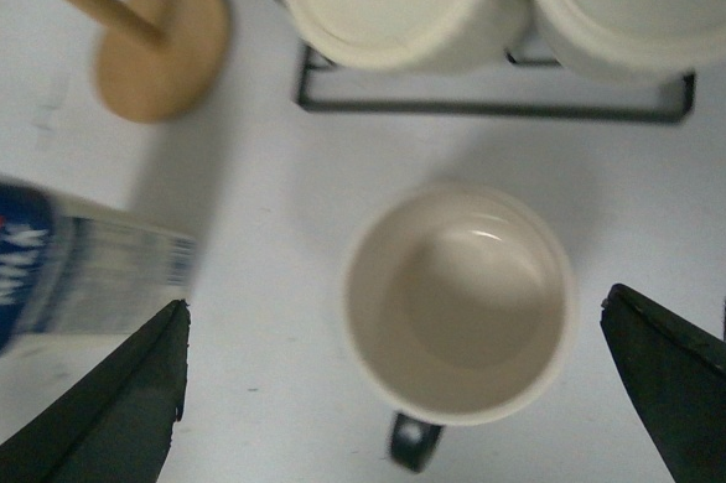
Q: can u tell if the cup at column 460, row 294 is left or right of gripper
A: Right
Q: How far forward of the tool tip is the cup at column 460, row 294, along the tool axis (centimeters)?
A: 13.5 cm
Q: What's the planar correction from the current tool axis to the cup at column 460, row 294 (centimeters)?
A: Right 6.2 cm; down 11.8 cm
